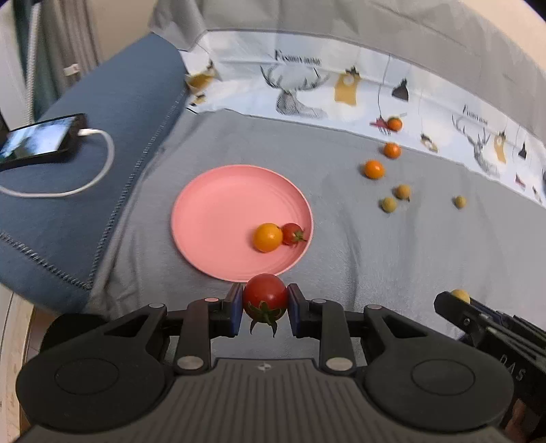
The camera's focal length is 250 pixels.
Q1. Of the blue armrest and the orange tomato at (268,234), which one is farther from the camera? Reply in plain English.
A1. The orange tomato is farther.

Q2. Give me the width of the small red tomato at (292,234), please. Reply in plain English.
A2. Maybe 2.8 centimetres.

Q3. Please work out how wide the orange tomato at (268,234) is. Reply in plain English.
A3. About 3.9 centimetres, judging by the image.

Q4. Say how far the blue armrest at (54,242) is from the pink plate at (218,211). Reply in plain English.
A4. Estimated: 23.6 centimetres.

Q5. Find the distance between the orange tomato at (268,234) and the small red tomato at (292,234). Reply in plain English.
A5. Roughly 3.5 centimetres.

